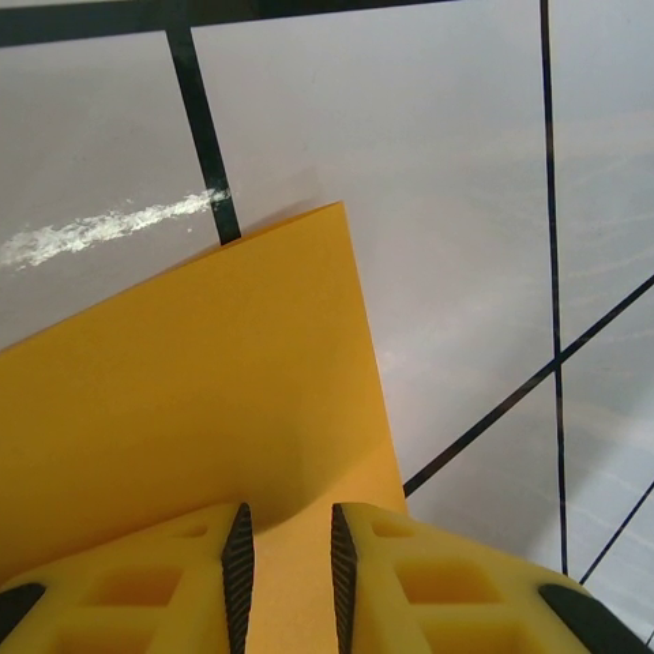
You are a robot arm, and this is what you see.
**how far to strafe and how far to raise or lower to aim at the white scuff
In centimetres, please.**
left 2.6 cm / up 5.2 cm

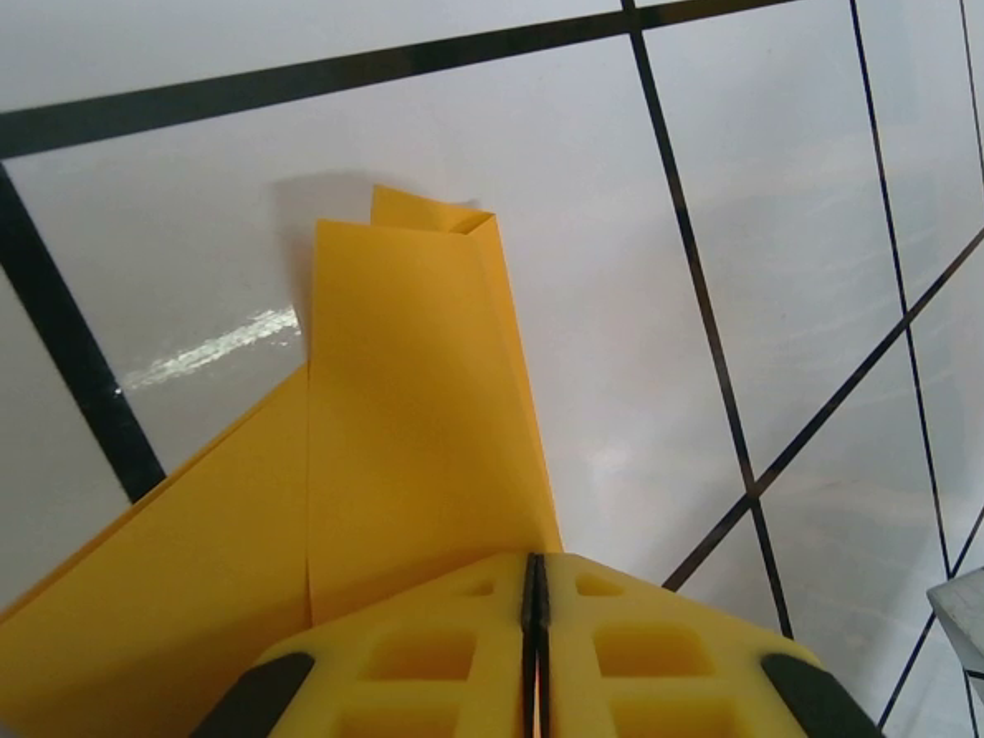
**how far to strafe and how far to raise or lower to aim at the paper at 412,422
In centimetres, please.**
left 1.6 cm / up 2.7 cm

